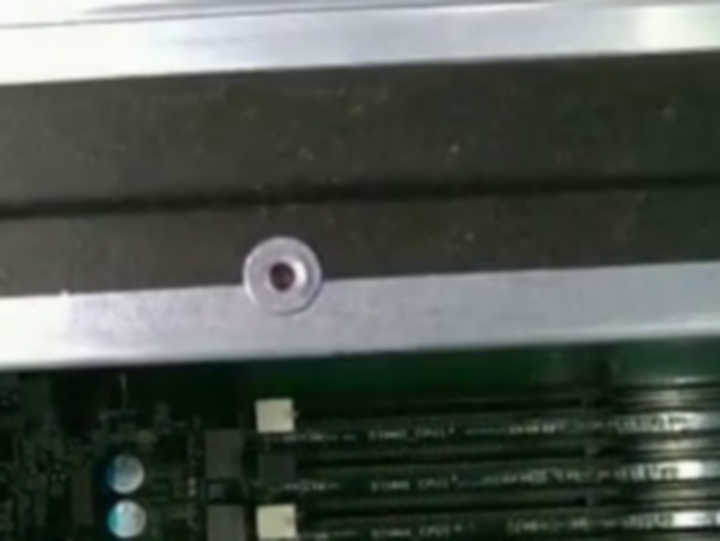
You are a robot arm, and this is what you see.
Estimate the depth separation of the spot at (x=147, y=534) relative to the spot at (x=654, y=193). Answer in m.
From the camera, the spot at (x=147, y=534) is more distant than the spot at (x=654, y=193) by 0.137 metres.

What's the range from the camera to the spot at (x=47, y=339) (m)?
In camera coordinates, the spot at (x=47, y=339) has a depth of 0.062 metres.

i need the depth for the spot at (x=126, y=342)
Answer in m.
In camera coordinates, the spot at (x=126, y=342) has a depth of 0.063 metres.

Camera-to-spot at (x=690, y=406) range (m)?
Measured from the camera, the spot at (x=690, y=406) is 0.215 metres away.

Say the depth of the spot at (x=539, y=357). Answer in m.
The spot at (x=539, y=357) appears at a camera distance of 0.214 metres.

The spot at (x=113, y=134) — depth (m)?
The depth of the spot at (x=113, y=134) is 0.064 metres.

